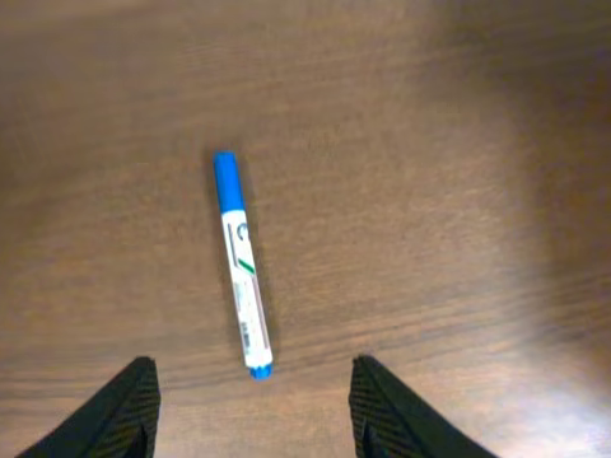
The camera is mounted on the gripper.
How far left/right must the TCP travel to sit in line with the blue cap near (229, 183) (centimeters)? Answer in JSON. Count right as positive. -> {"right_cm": -1.8}
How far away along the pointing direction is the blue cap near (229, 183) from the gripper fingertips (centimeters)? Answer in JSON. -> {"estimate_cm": 17.5}
